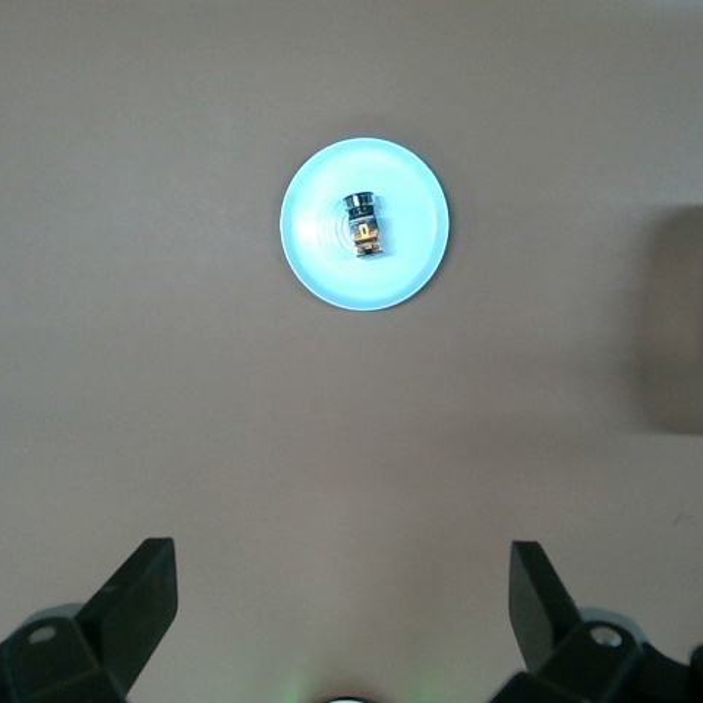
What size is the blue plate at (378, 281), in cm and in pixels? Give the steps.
Actual size: about 18.4 cm
Edges: (304, 284), (423, 165)
Size in pixels = sqrt((423 - 304)^2 + (284 - 165)^2) = 168 px
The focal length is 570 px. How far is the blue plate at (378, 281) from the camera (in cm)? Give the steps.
Depth = focal length * actual size / size in pixels = 570 * 18.4 / 168 = 62.4 cm
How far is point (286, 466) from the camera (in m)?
0.683
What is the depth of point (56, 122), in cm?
64.0
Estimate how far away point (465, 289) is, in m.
0.642
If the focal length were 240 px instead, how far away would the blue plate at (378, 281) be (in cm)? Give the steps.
Depth = focal length * actual size / size in pixels = 240 * 18.4 / 168 = 26.3 cm
